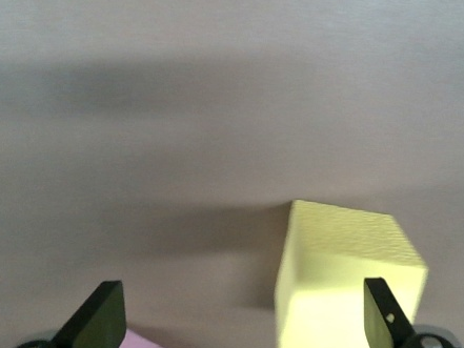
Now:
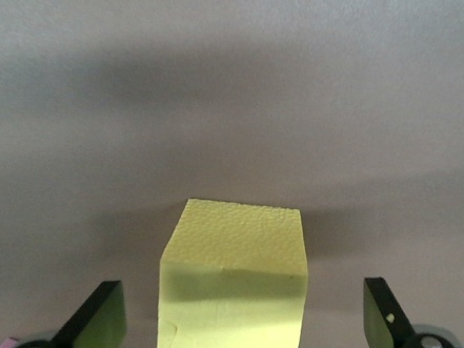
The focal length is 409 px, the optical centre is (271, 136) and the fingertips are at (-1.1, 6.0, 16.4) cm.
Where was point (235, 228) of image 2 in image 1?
[347, 227]
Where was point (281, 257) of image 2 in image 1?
[397, 252]
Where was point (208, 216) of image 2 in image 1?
[319, 215]
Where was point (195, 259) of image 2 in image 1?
[326, 250]
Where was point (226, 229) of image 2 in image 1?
[341, 227]
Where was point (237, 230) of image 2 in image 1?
[350, 229]
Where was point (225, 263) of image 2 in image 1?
[353, 255]
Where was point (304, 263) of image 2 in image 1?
[419, 259]
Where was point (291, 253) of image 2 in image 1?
[405, 250]
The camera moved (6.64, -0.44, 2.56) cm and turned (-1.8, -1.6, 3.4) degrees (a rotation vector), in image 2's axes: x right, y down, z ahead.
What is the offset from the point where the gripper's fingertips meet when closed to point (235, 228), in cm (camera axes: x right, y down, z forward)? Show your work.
Match in image 1: (347, 227)
Lens distortion: small
Without the rotation = (347, 227) rotated by (1.8, 1.6, -3.4) degrees = (363, 209)
Shift in x = 363 − 235 = 128 px
Pixels from centre = 363 − 271 = 92 px
Depth = (focal length × move right − pixels from centre × move ahead) ÷ shift = (409 × 6.64 − 92 × 2.56) ÷ 128 = (2715.76 − 235.52) ÷ 128 = 2480.24 ÷ 128 = 19.4 cm
Right of the camera = (x − centre x) × depth ÷ focal length = (235 − 271) × 19.4 ÷ 409 = -1.7 cm
Down from the camera = (y − centre y) × depth ÷ focal length = (228 − 136) × 19.4 ÷ 409 = 4.4 cm
From the fingertips = (right, down, depth) − fingertips = (-1.7, 4.4, 19.4) − (-1.1, 6.0, 16.4) = (-0.6, -1.6, 3.0) cm
Between the fingers? no
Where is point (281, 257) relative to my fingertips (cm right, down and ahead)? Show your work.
Match in image 1: (397, 252)
Lens distortion: small
Without the rotation = (397, 252) rotated by (1.8, 1.6, -3.4) degrees = (415, 231)
Shift in x = 415 − 281 = 134 px
Pixels from centre = 415 − 271 = 144 px
Depth = (focal length × move right − pixels from centre × move ahead) ÷ shift = (409 × 6.64 − 144 × 2.56) ÷ 134 = (2715.76 − 368.64) ÷ 134 = 2347.12 ÷ 134 = 17.5 cm
Right of the camera = (x − centre x) × depth ÷ focal length = (281 − 271) × 17.5 ÷ 409 = 0.4 cm
Down from the camera = (y − centre y) × depth ÷ focal length = (257 − 136) × 17.5 ÷ 409 = 5.2 cm
From the fingertips = (right, down, depth) − fingertips = (0.4, 5.2, 17.5) − (-1.1, 6.0, 16.4) = (1.5, -0.8, 1.1) cm
Between the fingers? maybe
